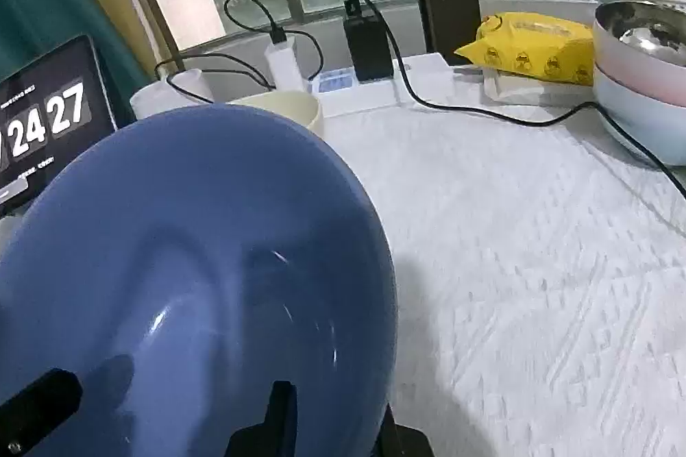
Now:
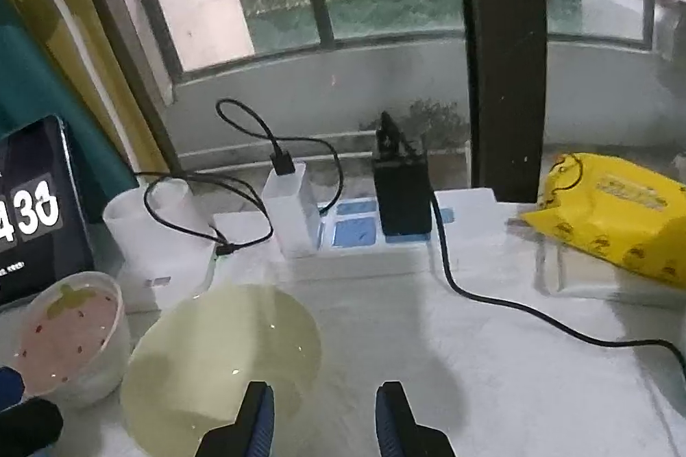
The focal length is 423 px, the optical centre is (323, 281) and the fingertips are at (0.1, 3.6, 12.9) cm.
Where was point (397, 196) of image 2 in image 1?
[364, 48]
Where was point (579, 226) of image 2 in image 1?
[503, 49]
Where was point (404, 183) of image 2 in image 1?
[367, 36]
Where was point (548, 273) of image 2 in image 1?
[488, 90]
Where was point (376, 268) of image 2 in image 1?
[356, 106]
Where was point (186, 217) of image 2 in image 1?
[203, 90]
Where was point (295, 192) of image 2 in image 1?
[289, 49]
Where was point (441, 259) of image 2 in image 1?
[404, 87]
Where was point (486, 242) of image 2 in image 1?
[437, 77]
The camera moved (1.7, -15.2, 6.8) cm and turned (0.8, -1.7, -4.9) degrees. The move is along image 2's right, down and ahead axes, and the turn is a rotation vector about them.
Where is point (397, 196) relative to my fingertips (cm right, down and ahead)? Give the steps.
Match in image 1: (364, 48)
Lens distortion: too large to triangulate
Depth by eye ≈ 28.8 cm
Right of the camera ≈ 5.2 cm
Down from the camera ≈ -5.9 cm
From the fingertips = (right, down, depth) - fingertips = (5.2, -5.9, 28.8) - (0.1, 3.6, 12.9) = (5.1, -9.5, 15.9) cm
If I closed now, would that point be between the fingertips? no
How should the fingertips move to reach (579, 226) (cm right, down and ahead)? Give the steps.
Match in image 1: (503, 49)
Lens distortion: too large to triangulate
Depth by eye ≈ 24.6 cm
Right of the camera ≈ 17.3 cm
Down from the camera ≈ -3.7 cm
From the fingertips = (right, down, depth) - fingertips = (17.3, -3.7, 24.6) - (0.1, 3.6, 12.9) = (17.2, -7.3, 11.7) cm
If I closed now, would that point be between the fingertips? no
